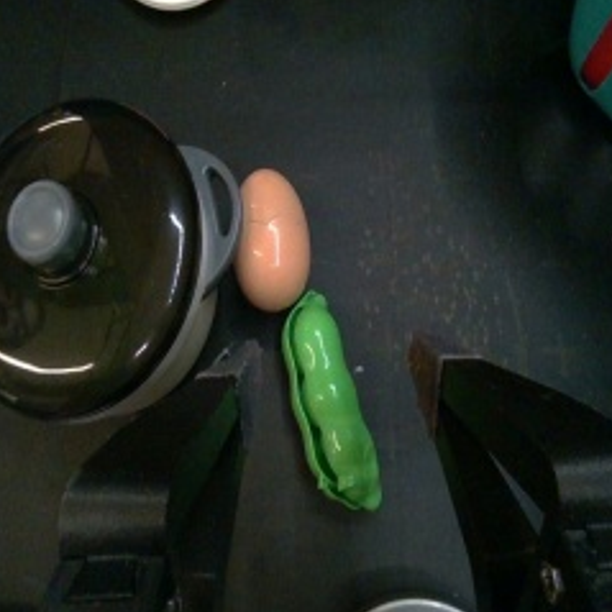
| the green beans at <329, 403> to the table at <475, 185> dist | 14.6 cm |
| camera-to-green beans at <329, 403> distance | 19.9 cm |
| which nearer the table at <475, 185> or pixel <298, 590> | pixel <298, 590> |
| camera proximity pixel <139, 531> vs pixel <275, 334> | pixel <139, 531> |
